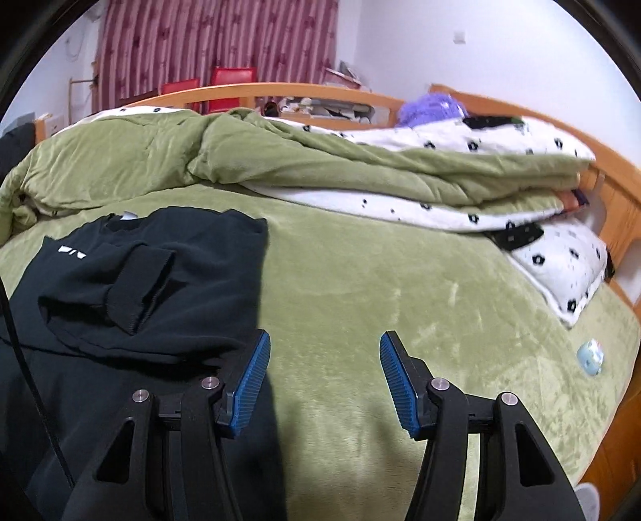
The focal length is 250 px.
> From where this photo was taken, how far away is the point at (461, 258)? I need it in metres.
0.369
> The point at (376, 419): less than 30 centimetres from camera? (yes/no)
Yes
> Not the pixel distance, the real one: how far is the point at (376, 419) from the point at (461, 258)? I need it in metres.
0.309
